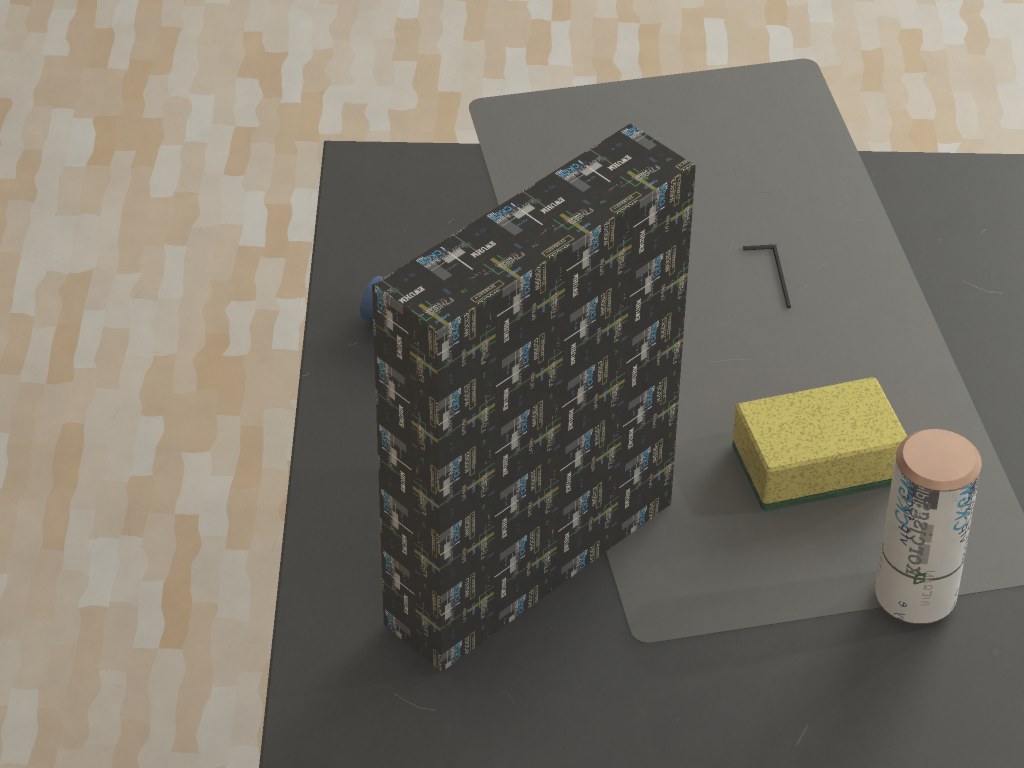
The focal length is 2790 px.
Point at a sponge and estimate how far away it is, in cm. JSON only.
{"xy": [817, 443], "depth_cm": 186.7}
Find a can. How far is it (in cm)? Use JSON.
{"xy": [927, 525], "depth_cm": 173.8}
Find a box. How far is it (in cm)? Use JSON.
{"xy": [530, 391], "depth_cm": 167.2}
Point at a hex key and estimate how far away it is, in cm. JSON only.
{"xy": [778, 267], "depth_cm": 204.8}
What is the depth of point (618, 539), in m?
1.853
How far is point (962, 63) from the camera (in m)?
3.372
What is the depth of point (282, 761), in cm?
172.5
